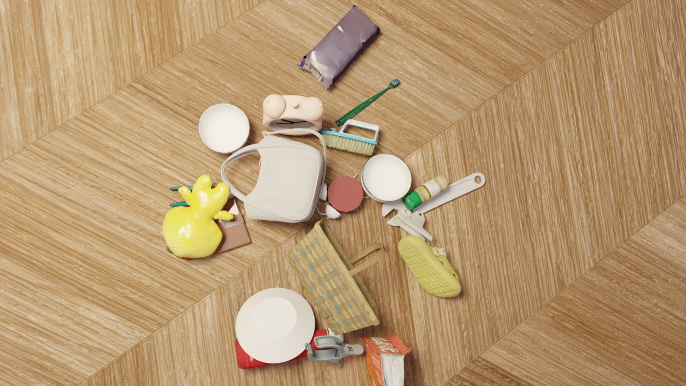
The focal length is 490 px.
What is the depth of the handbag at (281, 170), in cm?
108.6
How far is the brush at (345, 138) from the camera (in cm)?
115.5
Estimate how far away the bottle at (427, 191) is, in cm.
116.1
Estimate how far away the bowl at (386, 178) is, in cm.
115.1
